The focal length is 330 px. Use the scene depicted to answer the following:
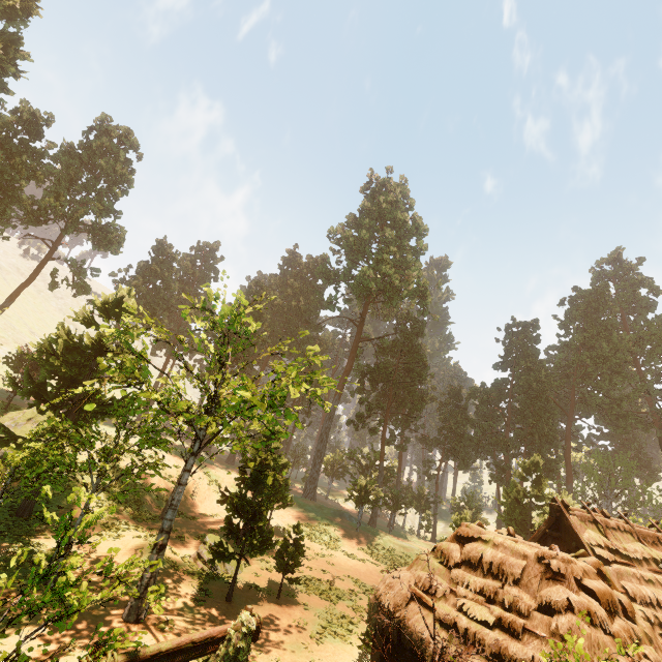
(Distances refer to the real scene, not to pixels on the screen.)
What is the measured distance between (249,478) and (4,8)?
39667 millimetres

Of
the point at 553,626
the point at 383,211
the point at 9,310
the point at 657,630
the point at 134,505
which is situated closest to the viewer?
the point at 553,626

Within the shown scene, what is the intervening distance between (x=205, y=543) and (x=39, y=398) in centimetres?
1270

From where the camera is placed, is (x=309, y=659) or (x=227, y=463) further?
(x=227, y=463)

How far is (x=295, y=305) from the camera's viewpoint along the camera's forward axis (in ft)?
177

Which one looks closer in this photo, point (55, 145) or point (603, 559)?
point (603, 559)

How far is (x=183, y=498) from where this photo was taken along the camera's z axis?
30.2 m

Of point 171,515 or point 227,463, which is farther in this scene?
point 227,463

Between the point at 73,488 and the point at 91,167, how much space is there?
44.3m

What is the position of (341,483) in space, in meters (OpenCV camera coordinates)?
(2.54, 35.69, 77.44)

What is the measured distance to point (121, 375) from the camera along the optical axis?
1512 cm

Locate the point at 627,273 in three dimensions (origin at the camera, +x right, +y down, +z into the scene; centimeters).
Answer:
(5548, -1075, 6197)

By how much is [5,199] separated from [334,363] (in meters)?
52.7

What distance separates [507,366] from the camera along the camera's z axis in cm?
5762

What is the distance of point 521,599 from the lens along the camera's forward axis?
868cm

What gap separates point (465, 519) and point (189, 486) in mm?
24615

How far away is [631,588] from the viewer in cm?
1227

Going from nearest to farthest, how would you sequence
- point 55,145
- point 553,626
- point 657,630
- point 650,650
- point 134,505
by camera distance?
point 553,626 → point 650,650 → point 657,630 → point 134,505 → point 55,145

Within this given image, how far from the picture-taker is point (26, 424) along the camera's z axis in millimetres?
22781

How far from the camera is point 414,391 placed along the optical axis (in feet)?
155

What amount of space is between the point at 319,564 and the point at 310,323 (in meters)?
34.9

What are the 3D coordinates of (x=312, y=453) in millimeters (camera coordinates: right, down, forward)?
(-3972, 26894, 72625)

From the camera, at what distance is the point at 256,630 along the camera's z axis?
759cm
